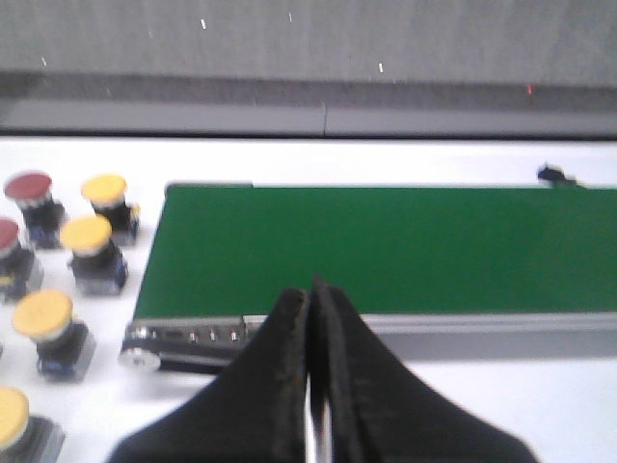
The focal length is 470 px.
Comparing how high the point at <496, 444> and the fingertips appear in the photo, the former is lower.
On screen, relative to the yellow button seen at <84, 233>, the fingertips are lower.
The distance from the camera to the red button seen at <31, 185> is 42 centimeters.
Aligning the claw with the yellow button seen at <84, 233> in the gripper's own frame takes 18 centimeters left and 8 centimeters down.
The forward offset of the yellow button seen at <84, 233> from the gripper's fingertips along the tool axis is 26 centimeters.
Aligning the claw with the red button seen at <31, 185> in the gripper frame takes 24 centimeters left and 5 centimeters down.
